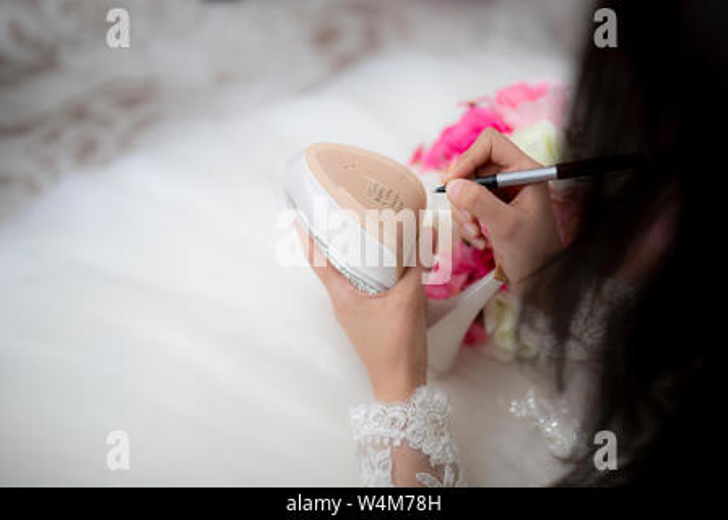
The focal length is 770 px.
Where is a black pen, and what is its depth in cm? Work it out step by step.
Location: (559, 171)
Edges: (436, 189), (642, 160)
Apparent size = √((642 − 436)² + (189 − 160)²) = 208 px
Actual size ≈ 12.5 cm
Distance from the camera = focal length × actual size / apparent size = 770 × 12.5 / 208 = 46.3 cm
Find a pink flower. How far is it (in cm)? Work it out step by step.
Location: (457, 138)
Edges: (410, 163), (494, 112)
Apparent size = √((494 − 410)² + (163 − 112)²) = 98 px
Actual size ≈ 7.5 cm
Distance from the camera = focal length × actual size / apparent size = 770 × 7.5 / 98 = 58.9 cm
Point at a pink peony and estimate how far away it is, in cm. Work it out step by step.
Location: (532, 104)
Edges: (491, 106), (566, 101)
Apparent size = √((566 − 491)² + (106 − 101)²) = 75 px
Actual size ≈ 6.0 cm
Distance from the camera = focal length × actual size / apparent size = 770 × 6.0 / 75 = 61.6 cm
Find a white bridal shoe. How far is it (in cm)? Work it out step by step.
Location: (376, 231)
Edges: (306, 148), (463, 335)
Apparent size = √((463 − 306)² + (335 − 148)²) = 244 px
Actual size ≈ 16.4 cm
Distance from the camera = focal length × actual size / apparent size = 770 × 16.4 / 244 = 51.8 cm
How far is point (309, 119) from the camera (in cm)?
69.8
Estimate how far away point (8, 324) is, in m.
0.557
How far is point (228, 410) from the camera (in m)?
0.533
